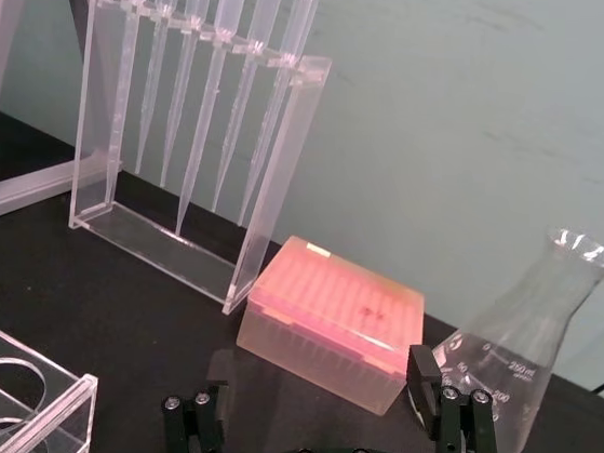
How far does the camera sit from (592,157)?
59.1 cm

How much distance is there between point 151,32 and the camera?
69.1 cm

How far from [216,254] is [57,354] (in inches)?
6.48

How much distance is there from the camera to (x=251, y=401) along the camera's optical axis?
26.4 centimetres

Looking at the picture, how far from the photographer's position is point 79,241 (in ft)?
1.094

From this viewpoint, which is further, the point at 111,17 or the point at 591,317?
the point at 591,317

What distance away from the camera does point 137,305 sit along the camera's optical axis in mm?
299

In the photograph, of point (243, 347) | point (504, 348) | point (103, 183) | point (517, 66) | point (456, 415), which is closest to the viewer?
point (456, 415)

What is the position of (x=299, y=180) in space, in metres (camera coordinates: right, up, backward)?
(-0.004, 0.080, -0.731)

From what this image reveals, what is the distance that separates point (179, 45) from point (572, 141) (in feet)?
1.987

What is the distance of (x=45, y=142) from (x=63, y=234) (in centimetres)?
17.5

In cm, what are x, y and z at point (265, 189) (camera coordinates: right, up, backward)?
(-2.5, 2.4, -28.3)

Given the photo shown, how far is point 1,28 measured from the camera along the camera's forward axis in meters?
0.262

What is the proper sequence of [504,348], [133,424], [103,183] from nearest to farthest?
1. [133,424]
2. [504,348]
3. [103,183]

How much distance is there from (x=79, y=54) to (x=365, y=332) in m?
0.759

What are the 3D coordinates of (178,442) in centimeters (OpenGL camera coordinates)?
(-3.6, -6.4, -12.4)

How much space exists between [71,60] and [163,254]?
2.010ft

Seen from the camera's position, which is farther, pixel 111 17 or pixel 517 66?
pixel 517 66

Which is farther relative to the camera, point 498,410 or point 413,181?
point 413,181

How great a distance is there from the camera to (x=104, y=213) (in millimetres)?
361

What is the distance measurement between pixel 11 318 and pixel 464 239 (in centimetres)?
62.6

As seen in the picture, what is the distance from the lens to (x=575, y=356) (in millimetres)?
718

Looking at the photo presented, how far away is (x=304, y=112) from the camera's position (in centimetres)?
27.3
